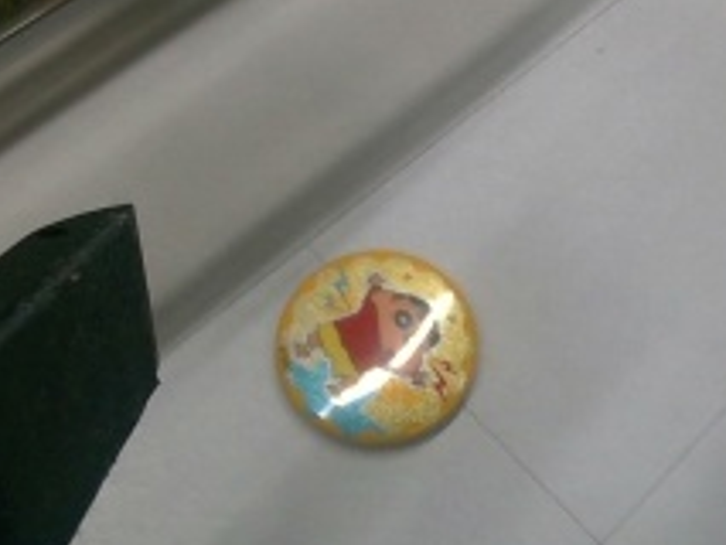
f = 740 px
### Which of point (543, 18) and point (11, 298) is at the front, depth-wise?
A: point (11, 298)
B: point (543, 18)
A

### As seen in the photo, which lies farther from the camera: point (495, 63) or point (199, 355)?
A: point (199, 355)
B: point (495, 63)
B

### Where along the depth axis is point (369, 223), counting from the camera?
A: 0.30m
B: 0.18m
B

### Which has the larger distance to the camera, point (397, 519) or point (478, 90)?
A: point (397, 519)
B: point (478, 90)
B

